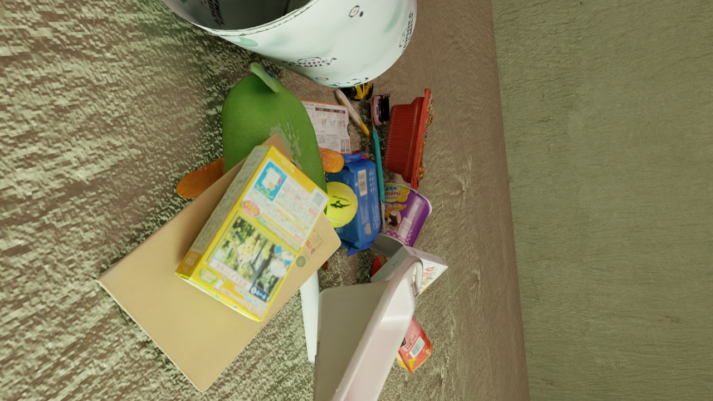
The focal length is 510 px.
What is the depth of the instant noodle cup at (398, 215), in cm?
89.4
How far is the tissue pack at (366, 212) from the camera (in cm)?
79.5
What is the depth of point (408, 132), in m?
0.92
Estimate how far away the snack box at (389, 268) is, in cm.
89.0
